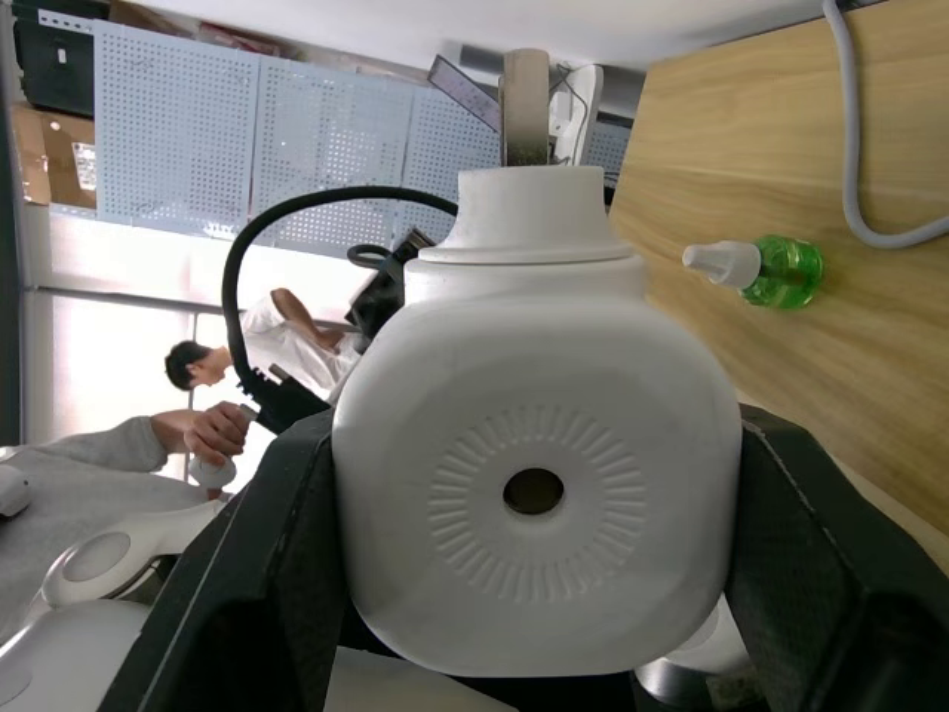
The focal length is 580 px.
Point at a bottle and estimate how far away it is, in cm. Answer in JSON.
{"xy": [776, 270], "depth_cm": 34.0}
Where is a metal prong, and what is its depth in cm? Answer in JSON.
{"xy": [528, 95], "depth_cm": 8.2}
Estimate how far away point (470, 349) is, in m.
0.073
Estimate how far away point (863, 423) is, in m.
0.303
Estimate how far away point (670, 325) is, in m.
0.076
